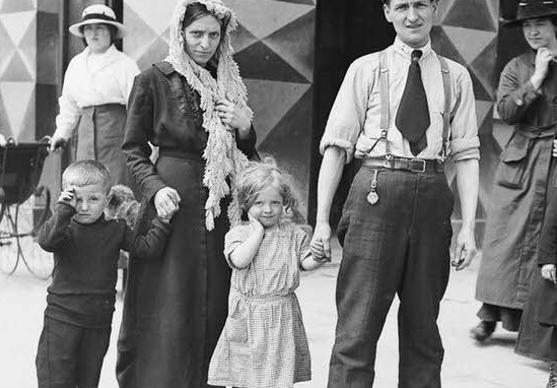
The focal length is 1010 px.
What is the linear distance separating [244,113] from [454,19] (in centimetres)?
618

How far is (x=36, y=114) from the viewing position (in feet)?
33.9

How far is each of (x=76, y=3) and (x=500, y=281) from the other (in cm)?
563

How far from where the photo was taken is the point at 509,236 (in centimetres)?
652

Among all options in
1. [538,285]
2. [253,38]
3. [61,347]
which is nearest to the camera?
[61,347]

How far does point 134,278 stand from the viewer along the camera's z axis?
449cm

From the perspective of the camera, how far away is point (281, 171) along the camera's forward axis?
4447mm

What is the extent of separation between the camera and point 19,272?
8.89 metres

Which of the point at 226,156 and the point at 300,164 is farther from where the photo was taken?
the point at 300,164

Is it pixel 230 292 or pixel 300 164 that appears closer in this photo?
pixel 230 292

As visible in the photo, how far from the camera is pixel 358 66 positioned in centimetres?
430

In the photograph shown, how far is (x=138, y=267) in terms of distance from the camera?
14.7 feet

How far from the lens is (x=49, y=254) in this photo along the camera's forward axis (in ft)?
30.9

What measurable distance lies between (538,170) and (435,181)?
236 cm

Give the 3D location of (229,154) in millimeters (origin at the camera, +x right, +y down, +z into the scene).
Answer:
(-218, -175, 4530)

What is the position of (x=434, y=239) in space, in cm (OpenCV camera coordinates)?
(66, 19, 424)

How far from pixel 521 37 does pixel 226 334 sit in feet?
25.7

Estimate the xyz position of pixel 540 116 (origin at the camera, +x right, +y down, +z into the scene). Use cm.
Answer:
(166, -49, 637)

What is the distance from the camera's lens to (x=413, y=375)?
14.3 feet

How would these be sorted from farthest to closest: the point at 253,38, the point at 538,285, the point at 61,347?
1. the point at 253,38
2. the point at 538,285
3. the point at 61,347

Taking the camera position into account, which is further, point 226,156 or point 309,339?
point 309,339

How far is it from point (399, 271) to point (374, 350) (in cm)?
36

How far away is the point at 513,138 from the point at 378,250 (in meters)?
2.69
